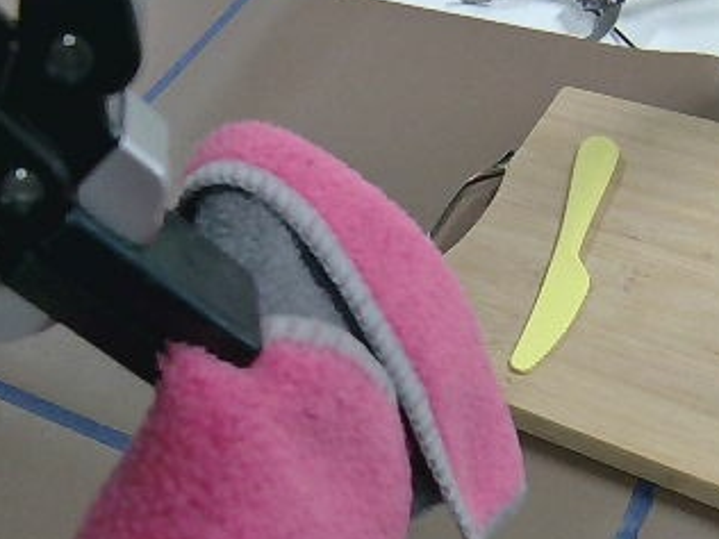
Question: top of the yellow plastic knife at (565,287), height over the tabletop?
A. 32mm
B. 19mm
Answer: B

